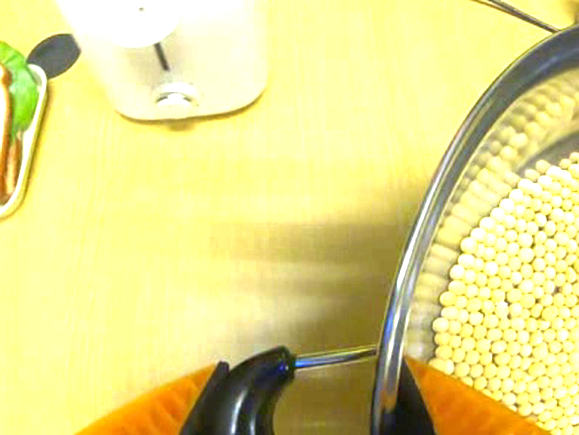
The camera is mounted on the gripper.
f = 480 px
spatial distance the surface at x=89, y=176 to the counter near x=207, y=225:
0.102m
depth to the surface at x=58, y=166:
0.328m
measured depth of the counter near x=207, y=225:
0.310m
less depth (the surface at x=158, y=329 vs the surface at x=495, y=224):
the surface at x=495, y=224
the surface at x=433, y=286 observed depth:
0.173m
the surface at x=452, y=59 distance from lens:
0.357m
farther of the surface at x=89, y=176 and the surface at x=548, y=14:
the surface at x=548, y=14
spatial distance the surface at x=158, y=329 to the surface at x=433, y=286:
0.184m
